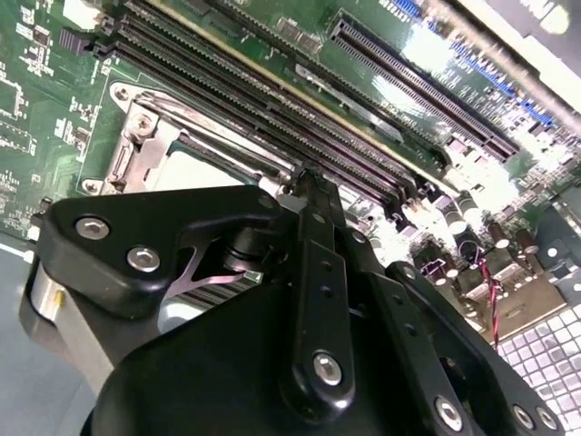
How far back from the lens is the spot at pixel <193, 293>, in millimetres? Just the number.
221
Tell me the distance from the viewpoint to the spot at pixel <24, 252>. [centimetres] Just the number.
20.4
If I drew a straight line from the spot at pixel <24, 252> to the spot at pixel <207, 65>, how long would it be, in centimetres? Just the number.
15.9
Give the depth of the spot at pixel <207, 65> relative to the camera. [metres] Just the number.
0.135
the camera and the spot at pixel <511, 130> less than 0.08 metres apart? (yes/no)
no
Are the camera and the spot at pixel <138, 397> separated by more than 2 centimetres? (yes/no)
yes
